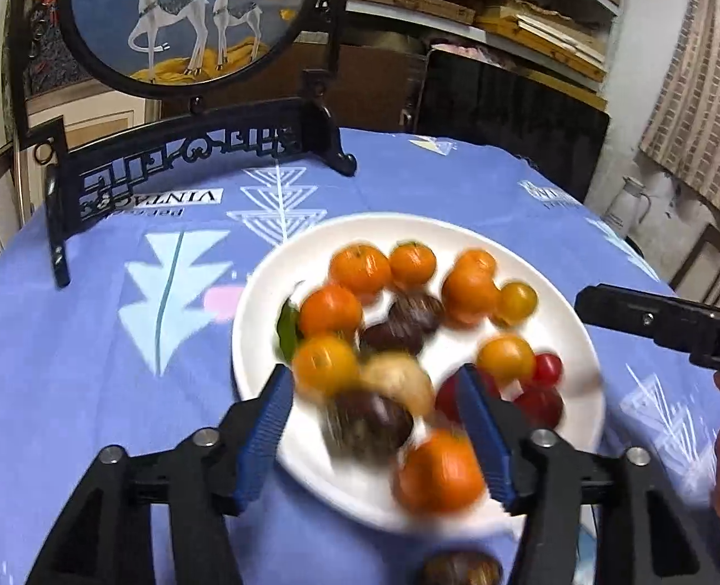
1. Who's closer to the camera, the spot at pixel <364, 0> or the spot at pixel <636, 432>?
the spot at pixel <636, 432>
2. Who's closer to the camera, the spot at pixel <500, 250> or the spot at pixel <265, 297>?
the spot at pixel <265, 297>
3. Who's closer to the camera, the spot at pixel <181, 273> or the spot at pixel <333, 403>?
the spot at pixel <333, 403>
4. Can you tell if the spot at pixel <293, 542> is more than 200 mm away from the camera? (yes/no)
no
